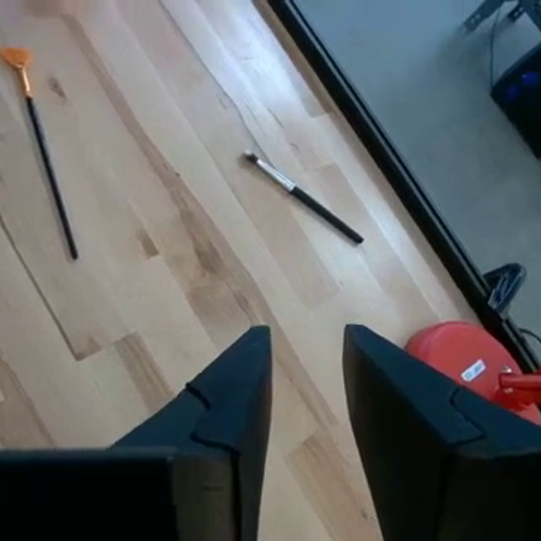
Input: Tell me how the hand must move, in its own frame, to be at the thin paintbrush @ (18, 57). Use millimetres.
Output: 203 mm to the left, 75 mm up, 305 mm forward.
